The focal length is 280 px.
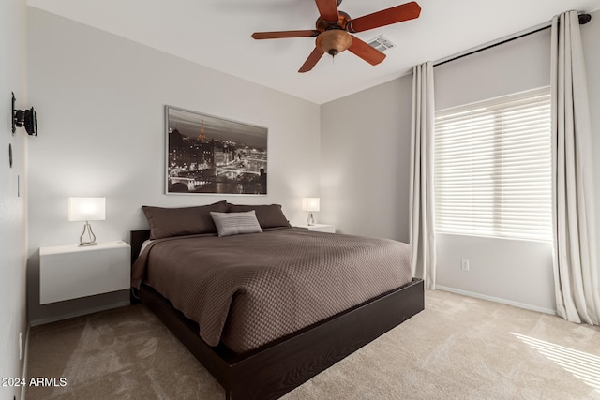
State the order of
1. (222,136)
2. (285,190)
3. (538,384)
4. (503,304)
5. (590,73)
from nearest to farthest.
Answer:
(538,384) < (590,73) < (503,304) < (222,136) < (285,190)

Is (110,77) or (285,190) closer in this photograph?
(110,77)

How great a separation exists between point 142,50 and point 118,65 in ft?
1.07

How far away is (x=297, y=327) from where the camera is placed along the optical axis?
1.63 meters

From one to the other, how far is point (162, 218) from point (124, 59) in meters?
1.70

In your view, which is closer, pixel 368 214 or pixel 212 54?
pixel 212 54

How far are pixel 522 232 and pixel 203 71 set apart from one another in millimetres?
4013

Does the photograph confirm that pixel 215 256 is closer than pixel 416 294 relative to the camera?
Yes

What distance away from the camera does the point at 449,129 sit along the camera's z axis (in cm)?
345

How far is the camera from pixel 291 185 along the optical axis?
4504mm

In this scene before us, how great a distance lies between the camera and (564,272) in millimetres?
2523

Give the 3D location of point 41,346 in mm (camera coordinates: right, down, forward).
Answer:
(-1864, 1055, 2043)

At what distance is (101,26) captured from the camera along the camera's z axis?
274 centimetres

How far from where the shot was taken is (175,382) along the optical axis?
5.32ft

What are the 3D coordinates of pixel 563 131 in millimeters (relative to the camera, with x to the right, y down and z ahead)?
(2341, -607, 2512)

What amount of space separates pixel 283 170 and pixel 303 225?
97 centimetres

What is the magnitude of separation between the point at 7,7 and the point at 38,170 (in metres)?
1.80

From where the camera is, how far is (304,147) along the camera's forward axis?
472 centimetres

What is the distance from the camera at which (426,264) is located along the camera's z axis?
3.44 metres

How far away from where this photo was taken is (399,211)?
3848mm

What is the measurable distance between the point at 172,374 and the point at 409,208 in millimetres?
3052

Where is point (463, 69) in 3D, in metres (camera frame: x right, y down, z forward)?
(1.89, -1.51, 3.27)

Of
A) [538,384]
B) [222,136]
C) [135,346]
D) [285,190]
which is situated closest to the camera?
[538,384]
